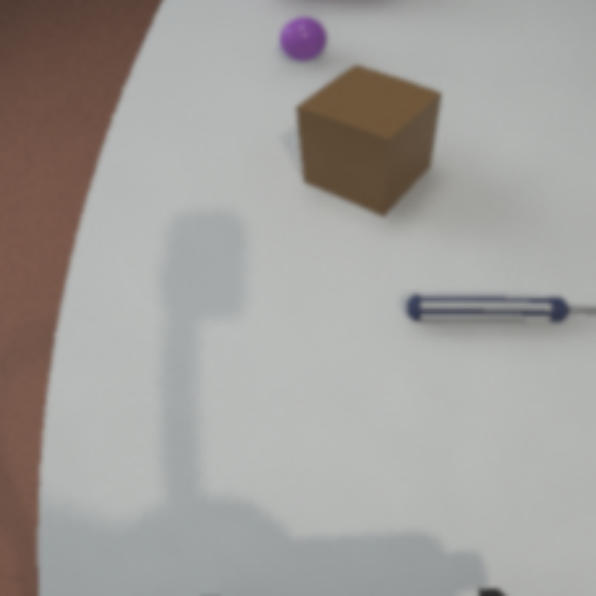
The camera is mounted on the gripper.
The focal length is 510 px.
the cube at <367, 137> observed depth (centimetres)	20.6
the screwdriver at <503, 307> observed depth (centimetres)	19.1
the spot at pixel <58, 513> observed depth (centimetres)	17.4
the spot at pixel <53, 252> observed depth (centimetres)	116.1
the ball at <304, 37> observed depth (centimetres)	30.8
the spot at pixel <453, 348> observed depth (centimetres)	19.4
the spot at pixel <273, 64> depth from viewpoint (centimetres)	33.5
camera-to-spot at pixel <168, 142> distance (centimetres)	29.3
